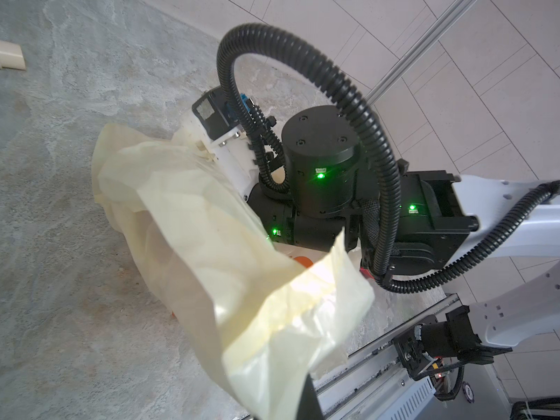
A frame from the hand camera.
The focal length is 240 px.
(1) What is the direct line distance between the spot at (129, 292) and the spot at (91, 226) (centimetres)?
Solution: approx 8 centimeters
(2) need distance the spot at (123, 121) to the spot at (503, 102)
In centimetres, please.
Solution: Roughly 92 centimeters in a straight line.
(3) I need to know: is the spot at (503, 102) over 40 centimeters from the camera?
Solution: Yes
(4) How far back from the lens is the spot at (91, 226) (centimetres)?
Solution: Estimated at 27 centimeters.
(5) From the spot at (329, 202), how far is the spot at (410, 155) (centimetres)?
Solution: About 81 centimeters, straight-line.
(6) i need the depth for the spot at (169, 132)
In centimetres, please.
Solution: 38 centimeters from the camera.
